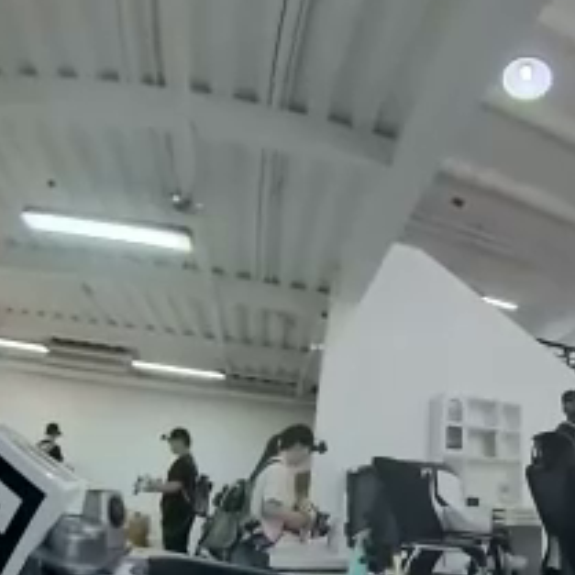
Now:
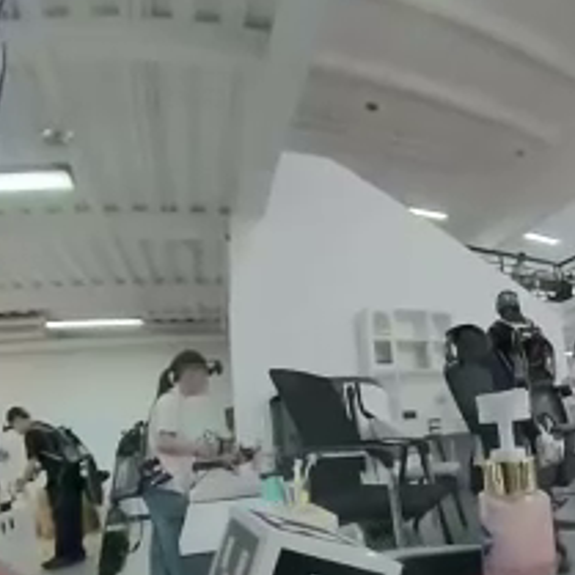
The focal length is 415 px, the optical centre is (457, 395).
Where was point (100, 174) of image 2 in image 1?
[213, 240]
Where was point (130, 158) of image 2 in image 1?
[247, 231]
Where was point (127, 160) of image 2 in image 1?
[244, 233]
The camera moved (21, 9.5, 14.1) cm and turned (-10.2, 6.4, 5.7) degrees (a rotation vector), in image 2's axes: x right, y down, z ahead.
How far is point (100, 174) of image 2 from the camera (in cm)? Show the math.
Same point in image 1: (213, 240)
Lens distortion: too large to triangulate
Depth by eye ~ 188.0 cm
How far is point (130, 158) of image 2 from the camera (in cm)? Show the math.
Same point in image 1: (247, 231)
Lens distortion: too large to triangulate
Depth by eye ~ 186.5 cm
